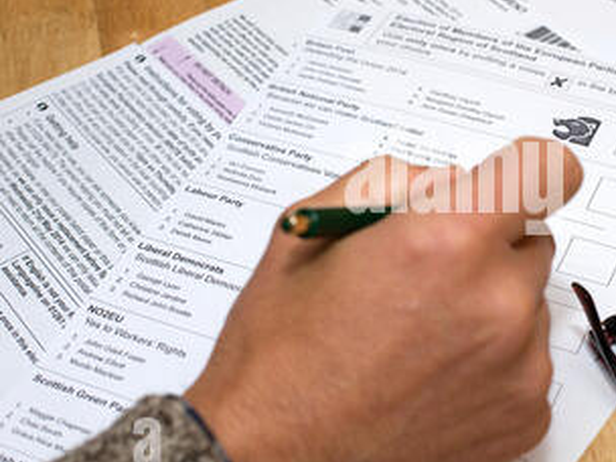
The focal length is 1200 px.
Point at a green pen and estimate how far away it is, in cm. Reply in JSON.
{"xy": [331, 221], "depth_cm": 40.6}
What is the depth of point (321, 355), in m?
0.40
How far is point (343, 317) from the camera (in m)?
0.40
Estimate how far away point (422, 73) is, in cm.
57.2
